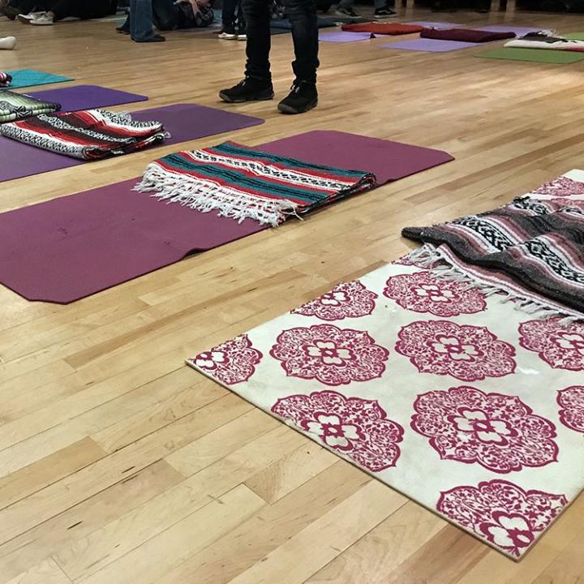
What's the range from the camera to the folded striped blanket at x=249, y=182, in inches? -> The camera is 156.5 inches from the folded striped blanket at x=249, y=182.
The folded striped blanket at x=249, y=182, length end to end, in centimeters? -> Around 79.5 centimeters, longest side.
